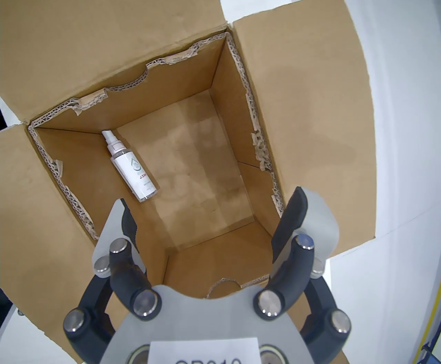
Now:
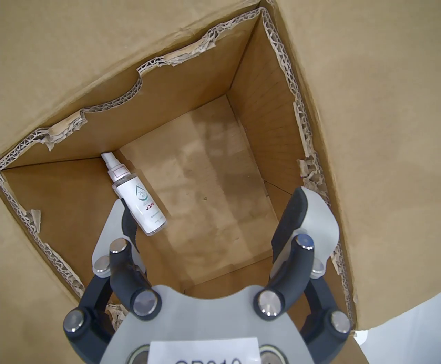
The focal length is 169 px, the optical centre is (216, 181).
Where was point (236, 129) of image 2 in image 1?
[215, 117]
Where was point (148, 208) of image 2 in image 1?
[141, 177]
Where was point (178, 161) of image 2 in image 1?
[168, 141]
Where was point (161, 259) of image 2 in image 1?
[149, 225]
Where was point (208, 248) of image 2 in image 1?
[190, 217]
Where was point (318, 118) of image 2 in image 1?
[261, 104]
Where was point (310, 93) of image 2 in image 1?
[255, 88]
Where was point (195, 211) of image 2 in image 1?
[180, 185]
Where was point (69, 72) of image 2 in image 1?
[101, 62]
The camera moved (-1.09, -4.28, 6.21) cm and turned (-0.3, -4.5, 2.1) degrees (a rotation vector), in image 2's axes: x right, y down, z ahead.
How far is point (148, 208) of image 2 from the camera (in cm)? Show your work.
Same point in image 1: (141, 177)
Lens distortion: small
Corrected for the turn = (141, 177) rotated by (0.3, 4.5, -2.1) degrees = (156, 179)
Shift in y = 179 − 208 = -29 px
Pixels from centre = 179 − 181 = -2 px
Depth = (focal length × move down − pixels from centre × move ahead) ÷ shift = (169 × (-4.28) − (-2) × 6.21) ÷ (-29) = (-723.32 − (-12.42)) ÷ (-29) = -710.9 ÷ (-29) = 24.5 cm
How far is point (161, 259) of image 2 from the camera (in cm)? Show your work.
Same point in image 1: (149, 225)
Lens distortion: small
Corrected for the turn = (149, 225) rotated by (0.3, 4.5, -2.1) degrees = (166, 225)
Shift in y = 225 − 259 = -34 px
Pixels from centre = 225 − 181 = 44 px
Depth = (focal length × move down − pixels from centre × move ahead) ÷ shift = (169 × (-4.28) − 44 × 6.21) ÷ (-34) = (-723.32 − 273.24) ÷ (-34) = -996.56 ÷ (-34) = 29.3 cm
